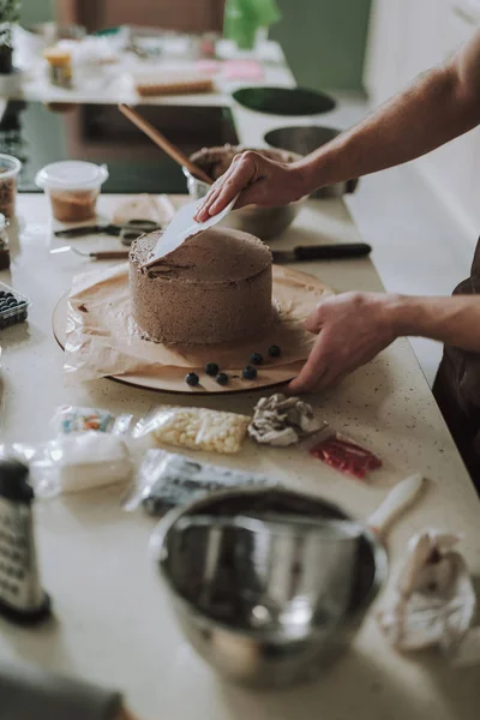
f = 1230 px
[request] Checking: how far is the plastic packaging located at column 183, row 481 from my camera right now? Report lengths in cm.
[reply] From the lens, the plastic packaging located at column 183, row 481 is about 133.5 centimeters away.
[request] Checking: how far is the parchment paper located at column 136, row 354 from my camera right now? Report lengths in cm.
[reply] From the lens, the parchment paper located at column 136, row 354 is about 154.1 centimeters away.
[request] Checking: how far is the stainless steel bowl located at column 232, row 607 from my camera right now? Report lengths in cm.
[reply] From the lens, the stainless steel bowl located at column 232, row 607 is about 117.7 centimeters away.
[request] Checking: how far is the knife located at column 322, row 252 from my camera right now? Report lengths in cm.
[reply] From the lens, the knife located at column 322, row 252 is about 185.8 centimeters away.
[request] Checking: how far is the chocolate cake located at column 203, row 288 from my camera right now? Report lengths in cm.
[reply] From the lens, the chocolate cake located at column 203, row 288 is about 155.3 centimeters away.
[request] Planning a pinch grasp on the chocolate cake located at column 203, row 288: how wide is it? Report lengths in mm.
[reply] Side to side, the width of the chocolate cake located at column 203, row 288 is about 181 millimeters.
